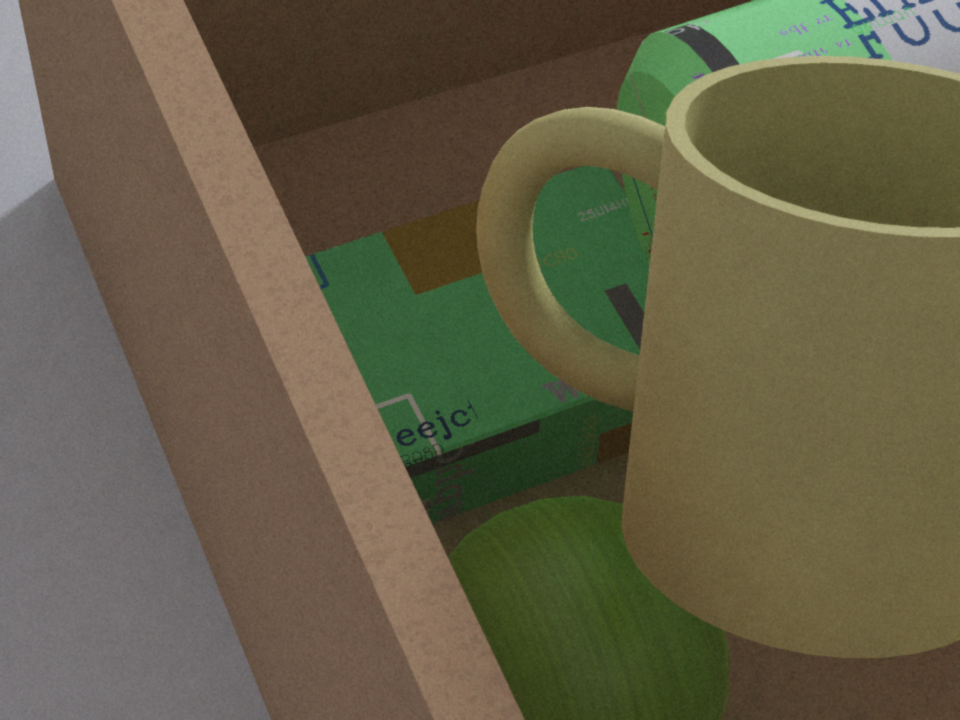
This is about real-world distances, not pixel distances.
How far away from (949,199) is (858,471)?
0.216 ft

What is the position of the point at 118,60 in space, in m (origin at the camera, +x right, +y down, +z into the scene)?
(-0.065, -0.054, 0.395)

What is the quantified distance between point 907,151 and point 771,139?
0.078ft

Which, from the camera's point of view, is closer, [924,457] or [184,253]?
[924,457]

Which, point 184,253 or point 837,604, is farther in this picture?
point 184,253

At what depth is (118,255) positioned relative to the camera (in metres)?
0.49

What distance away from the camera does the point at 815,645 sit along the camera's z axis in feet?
1.17

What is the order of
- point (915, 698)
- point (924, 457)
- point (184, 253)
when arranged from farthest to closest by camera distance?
point (915, 698)
point (184, 253)
point (924, 457)

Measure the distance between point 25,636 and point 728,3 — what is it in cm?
26.3

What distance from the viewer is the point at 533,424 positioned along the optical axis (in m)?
0.50

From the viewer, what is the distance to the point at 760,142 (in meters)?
0.38

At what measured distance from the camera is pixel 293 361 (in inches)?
13.23

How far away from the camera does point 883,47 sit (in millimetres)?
407

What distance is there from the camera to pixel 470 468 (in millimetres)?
502

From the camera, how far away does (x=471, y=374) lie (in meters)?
0.50

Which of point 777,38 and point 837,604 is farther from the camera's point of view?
point 777,38

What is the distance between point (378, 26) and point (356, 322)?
9.4 centimetres

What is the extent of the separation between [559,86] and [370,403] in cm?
28.1

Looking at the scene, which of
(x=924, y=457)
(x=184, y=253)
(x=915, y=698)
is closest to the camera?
(x=924, y=457)

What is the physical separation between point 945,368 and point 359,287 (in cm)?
21.2

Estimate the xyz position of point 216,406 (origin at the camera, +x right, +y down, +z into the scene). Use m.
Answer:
(-0.049, 0.009, 0.414)

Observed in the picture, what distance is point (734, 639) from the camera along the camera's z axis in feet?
1.64

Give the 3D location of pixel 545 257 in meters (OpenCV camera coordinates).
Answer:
(0.016, -0.024, 0.525)
